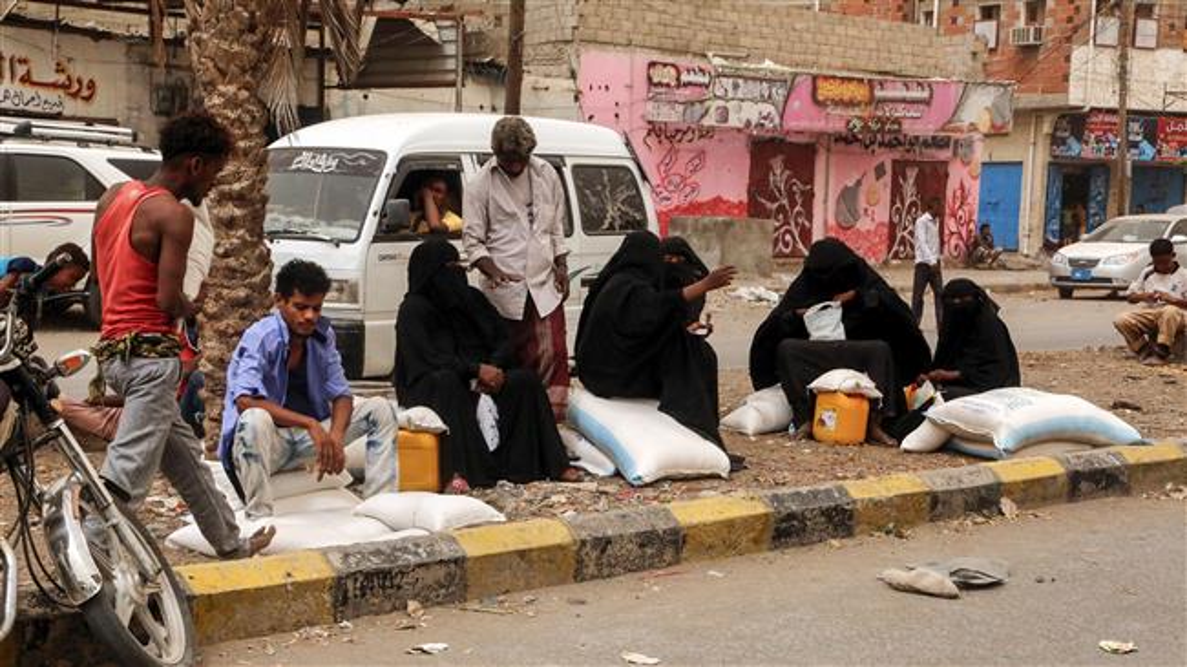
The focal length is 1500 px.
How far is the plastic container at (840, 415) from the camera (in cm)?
829.7
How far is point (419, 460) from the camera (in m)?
6.508
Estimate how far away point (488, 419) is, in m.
6.992
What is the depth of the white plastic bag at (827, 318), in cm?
857.8
